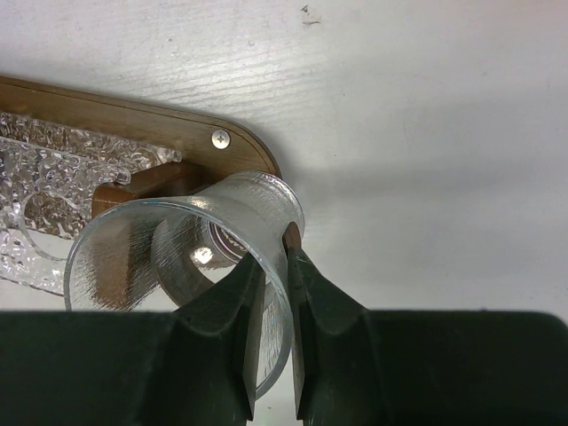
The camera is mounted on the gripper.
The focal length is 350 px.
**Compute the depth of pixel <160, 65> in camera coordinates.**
It's roughly 0.230 meters from the lens.

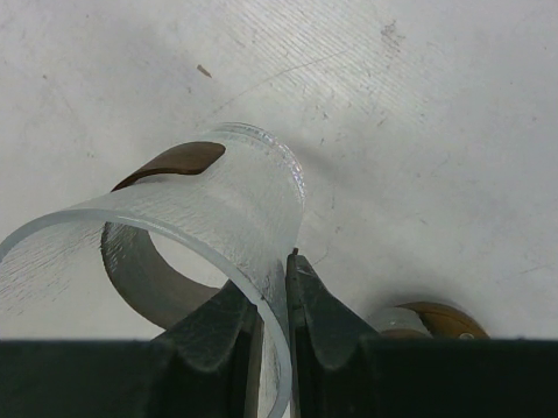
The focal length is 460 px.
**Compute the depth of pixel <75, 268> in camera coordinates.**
It's roughly 0.141 meters from the lens.

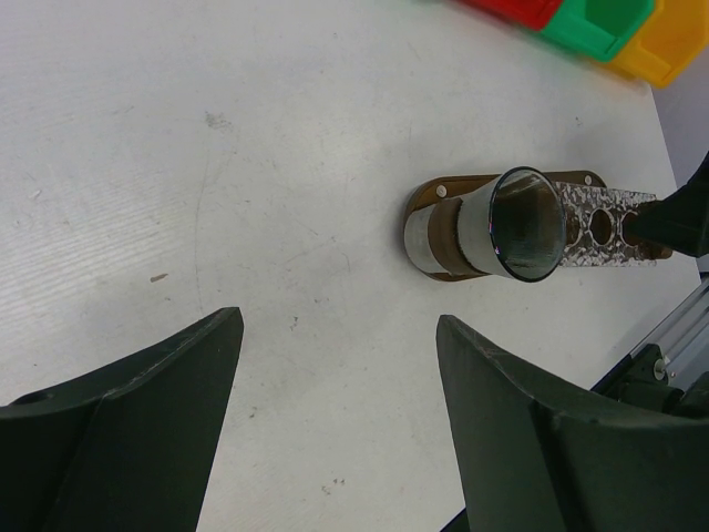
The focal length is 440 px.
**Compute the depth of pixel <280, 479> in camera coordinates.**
It's roughly 0.362 meters from the lens.

